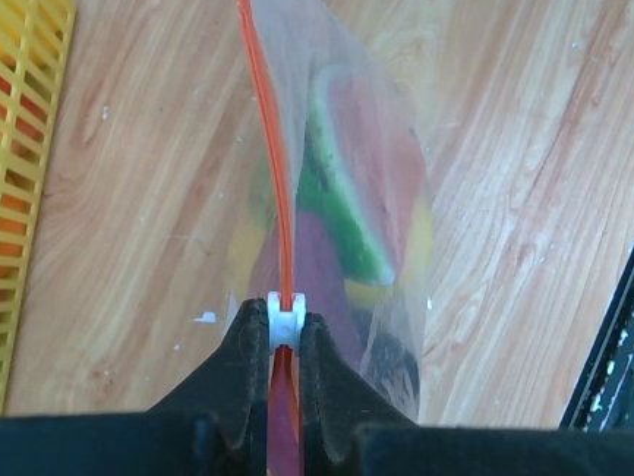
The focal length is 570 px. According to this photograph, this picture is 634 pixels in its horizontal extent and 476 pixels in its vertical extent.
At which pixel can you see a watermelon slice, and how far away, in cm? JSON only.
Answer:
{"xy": [350, 176], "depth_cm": 21.6}

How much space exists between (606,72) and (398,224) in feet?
0.720

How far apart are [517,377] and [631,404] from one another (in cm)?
6.8

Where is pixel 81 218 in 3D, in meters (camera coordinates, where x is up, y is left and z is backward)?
(0.013, 0.163, -0.387)

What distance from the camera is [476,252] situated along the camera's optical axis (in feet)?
1.193

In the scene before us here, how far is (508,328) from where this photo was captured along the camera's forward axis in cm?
35.7

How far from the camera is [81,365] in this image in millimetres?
376

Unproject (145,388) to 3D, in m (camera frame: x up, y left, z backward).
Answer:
(-0.100, 0.113, -0.371)

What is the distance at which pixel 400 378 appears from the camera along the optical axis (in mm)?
223

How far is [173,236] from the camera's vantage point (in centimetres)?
38.0

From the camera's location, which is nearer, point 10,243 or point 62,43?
point 10,243

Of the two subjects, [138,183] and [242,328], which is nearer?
[242,328]

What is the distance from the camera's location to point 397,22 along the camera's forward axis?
38.4 cm

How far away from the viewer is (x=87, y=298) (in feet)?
1.248

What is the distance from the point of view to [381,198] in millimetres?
232

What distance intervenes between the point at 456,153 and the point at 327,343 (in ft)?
0.921

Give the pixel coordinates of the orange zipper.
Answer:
[274,154]

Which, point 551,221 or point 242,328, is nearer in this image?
point 242,328

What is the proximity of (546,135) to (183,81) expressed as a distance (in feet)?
0.794
